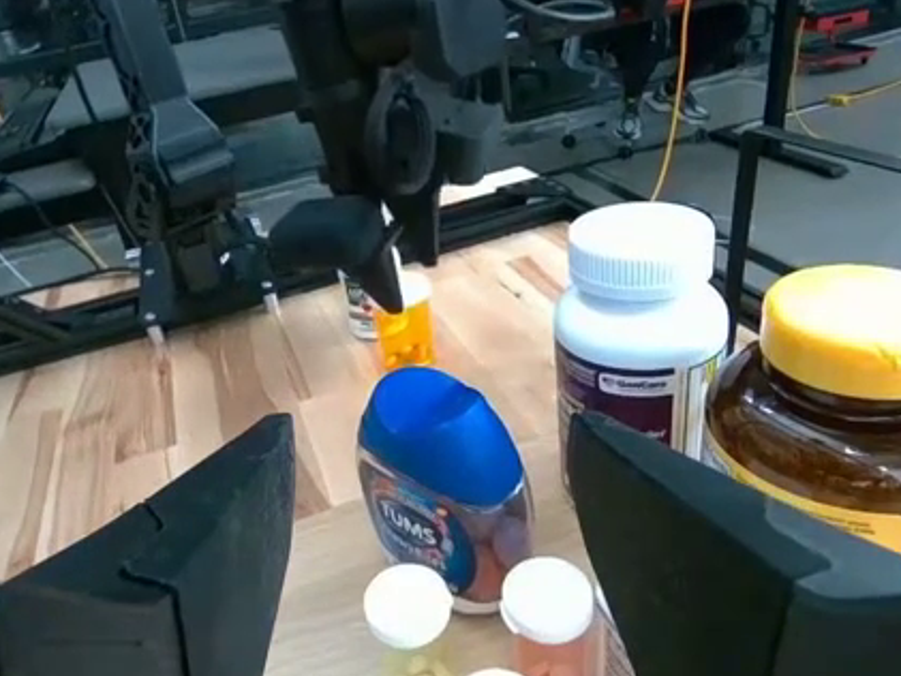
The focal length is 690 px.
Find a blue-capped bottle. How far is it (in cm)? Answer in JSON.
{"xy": [441, 473], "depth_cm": 23.1}
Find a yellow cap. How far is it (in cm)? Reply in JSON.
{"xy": [869, 330], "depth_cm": 16.7}
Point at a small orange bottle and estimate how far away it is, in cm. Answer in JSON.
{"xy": [403, 328], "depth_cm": 47.5}
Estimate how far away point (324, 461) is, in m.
0.430
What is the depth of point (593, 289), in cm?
25.0
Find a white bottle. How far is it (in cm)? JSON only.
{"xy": [643, 319], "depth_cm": 24.2}
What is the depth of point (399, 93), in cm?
36.4
